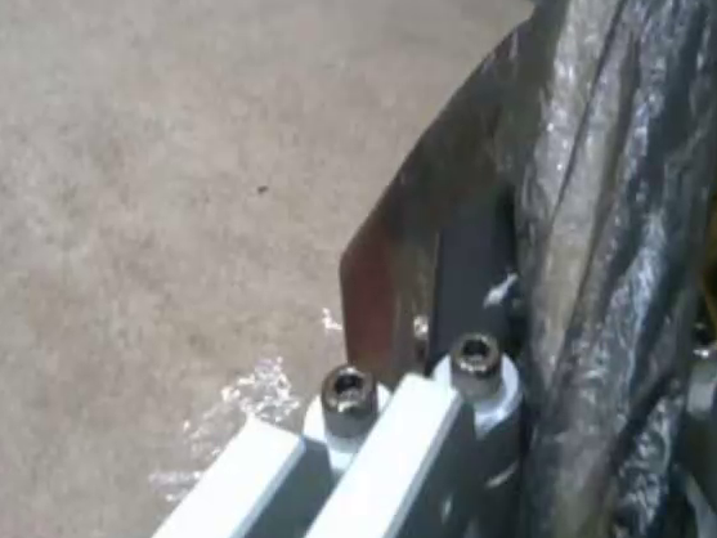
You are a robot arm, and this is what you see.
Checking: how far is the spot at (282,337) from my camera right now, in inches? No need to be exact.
21
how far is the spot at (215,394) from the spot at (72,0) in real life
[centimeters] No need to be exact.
49
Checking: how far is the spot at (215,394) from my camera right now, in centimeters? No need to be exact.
51
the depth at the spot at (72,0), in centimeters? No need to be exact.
80
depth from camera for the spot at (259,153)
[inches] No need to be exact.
27
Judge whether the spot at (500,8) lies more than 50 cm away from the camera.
yep
